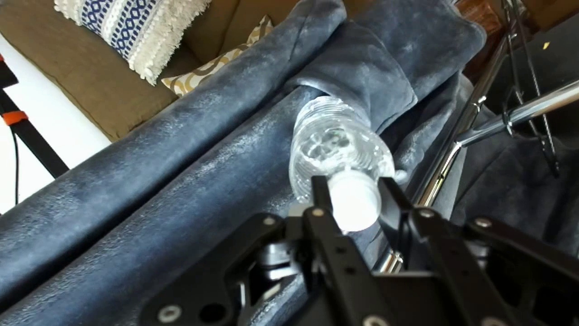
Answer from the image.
Report the depth value at the chrome post at column 437, row 183. No need to be exact.
I'd say 0.42 metres.
Work out how far the couch at column 90, row 86 is from the robe at column 217, row 194. No need to be exact.
I get 1.18 metres.
Estimate the camera's range to point column 125, row 61. No need to be exact.
Estimated at 1.25 metres.
Report the depth value at point column 109, row 307. No need to be exact.
Somewhere near 0.24 metres.
Give the depth of the robe at column 217, row 194 relative to the camera. No need to be exact.
Its depth is about 0.31 metres.
